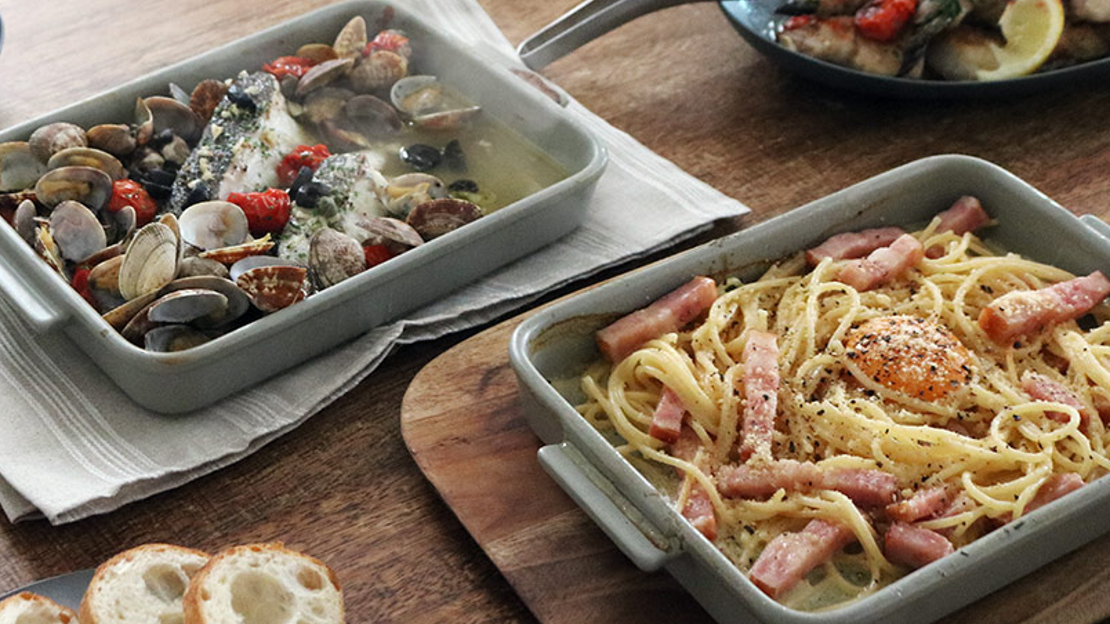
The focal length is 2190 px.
The linen cloth napkin at pixel (123, 442) lies at roughly 839 mm from the camera.
The rectangular gratin dish at pixel (333, 303) sits 848 mm from the camera.
